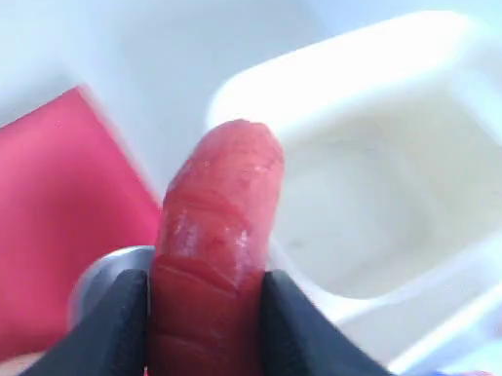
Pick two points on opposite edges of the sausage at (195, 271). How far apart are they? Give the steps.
Real size ≈ 2.4 cm
Edge pixels: (151, 268), (262, 276)
Size in pixels = √((262 - 151)² + (276 - 268)²) = 111 px
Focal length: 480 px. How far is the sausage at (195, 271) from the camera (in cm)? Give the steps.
Depth = focal length · real size / size in pixels = 480 · 2.4 / 111 = 10.4 cm
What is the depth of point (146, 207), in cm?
40.9
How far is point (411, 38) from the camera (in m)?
0.41
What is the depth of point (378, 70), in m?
0.43
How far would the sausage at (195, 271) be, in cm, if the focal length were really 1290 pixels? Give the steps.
Depth = focal length · real size / size in pixels = 1290 · 2.4 / 111 = 27.9 cm
